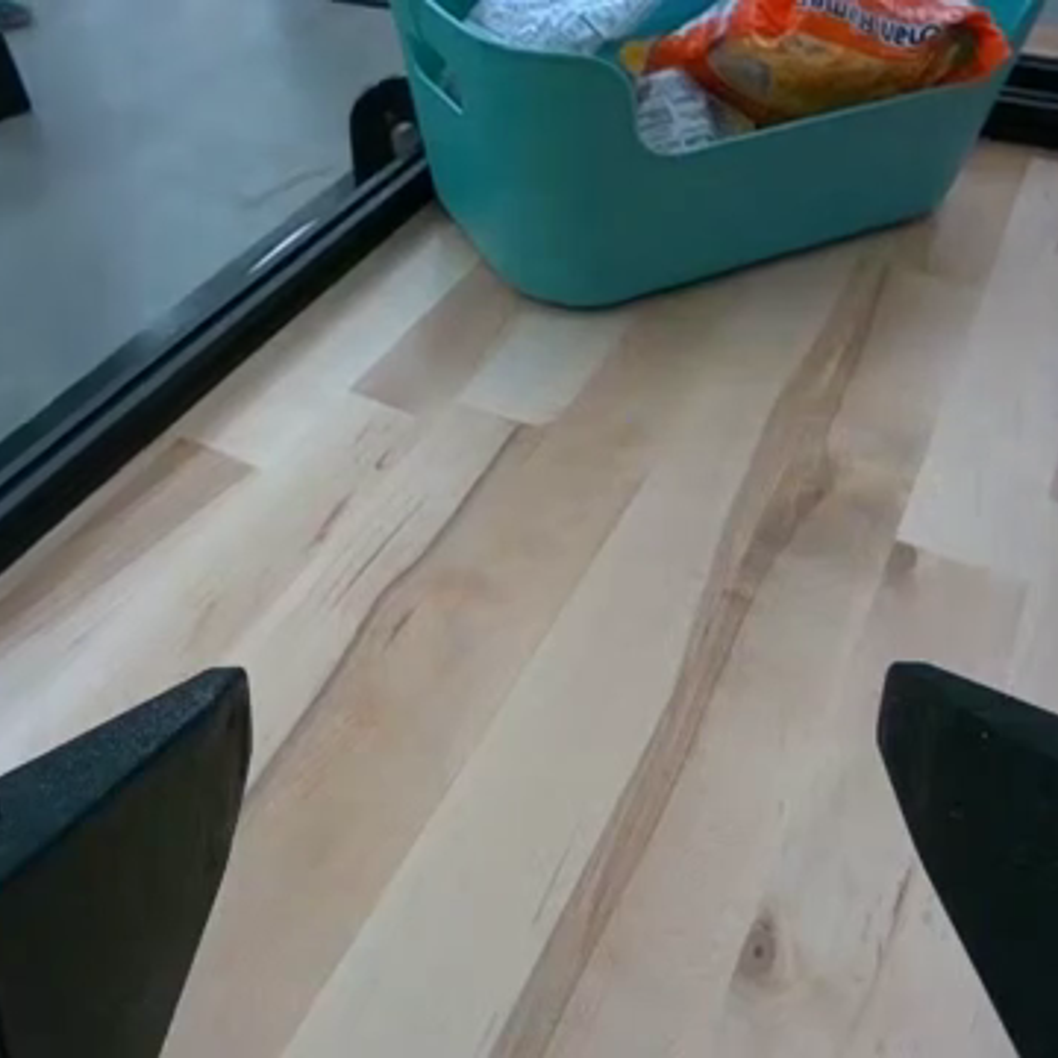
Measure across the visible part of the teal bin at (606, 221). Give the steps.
Physical size ≈ 24.4 cm
Edge pixels: (424, 140), (931, 207)
Apparent size = sqrt((931 - 424)^2 + (207 - 140)^2) = 511 px
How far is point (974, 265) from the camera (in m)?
0.438
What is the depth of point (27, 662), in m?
0.310
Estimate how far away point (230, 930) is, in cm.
24.7
